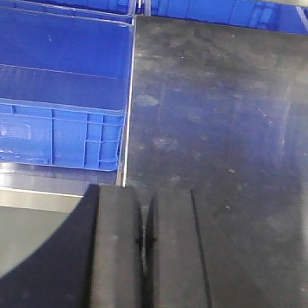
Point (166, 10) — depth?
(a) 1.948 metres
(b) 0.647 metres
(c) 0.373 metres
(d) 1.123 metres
(d)

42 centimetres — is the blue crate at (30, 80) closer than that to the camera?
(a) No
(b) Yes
(a)

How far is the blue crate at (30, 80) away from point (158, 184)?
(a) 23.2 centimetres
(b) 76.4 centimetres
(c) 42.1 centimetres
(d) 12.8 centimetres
(b)

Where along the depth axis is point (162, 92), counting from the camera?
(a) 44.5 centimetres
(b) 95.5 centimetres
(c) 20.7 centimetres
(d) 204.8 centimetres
(a)

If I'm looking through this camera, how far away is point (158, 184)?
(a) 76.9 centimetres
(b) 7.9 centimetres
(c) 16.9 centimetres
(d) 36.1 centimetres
(d)

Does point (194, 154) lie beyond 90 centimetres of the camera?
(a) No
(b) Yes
(a)

